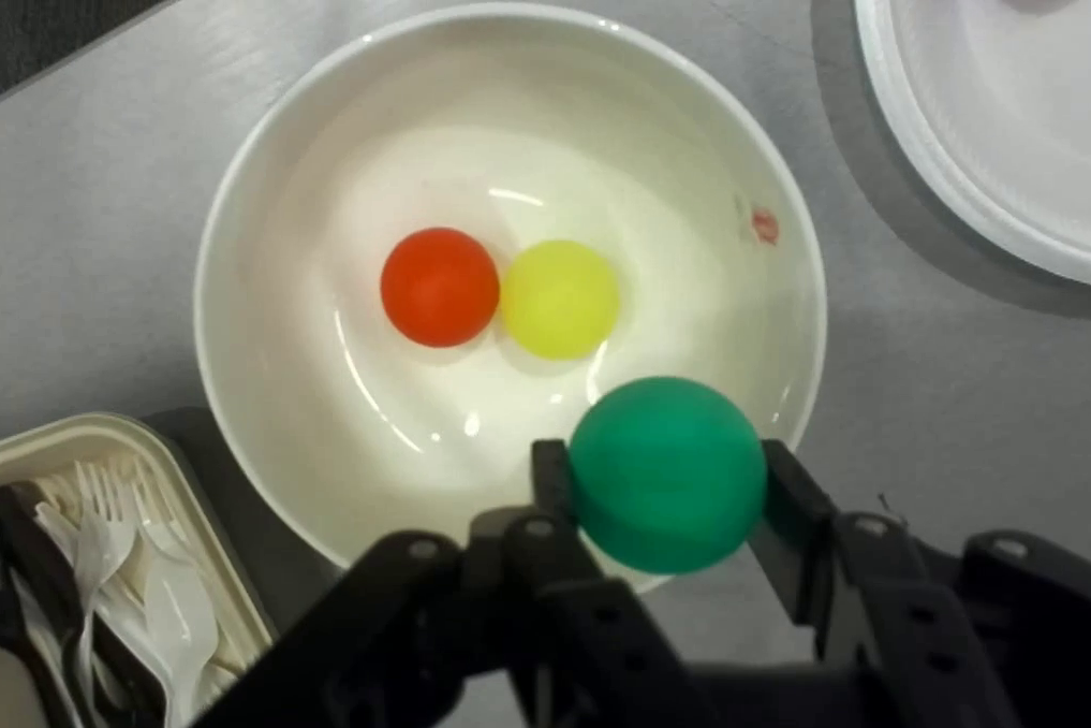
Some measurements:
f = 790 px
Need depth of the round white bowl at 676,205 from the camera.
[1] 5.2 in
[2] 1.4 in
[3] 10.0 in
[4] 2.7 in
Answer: 3
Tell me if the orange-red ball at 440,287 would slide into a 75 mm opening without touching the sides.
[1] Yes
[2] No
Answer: 1
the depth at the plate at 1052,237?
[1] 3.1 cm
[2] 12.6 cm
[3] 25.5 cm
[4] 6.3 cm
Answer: 3
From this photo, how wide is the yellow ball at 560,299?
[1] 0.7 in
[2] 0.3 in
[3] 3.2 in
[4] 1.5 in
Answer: 4
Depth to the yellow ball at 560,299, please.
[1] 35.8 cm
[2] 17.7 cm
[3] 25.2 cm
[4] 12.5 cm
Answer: 3
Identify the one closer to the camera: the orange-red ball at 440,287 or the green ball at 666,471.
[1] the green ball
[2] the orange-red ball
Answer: 1
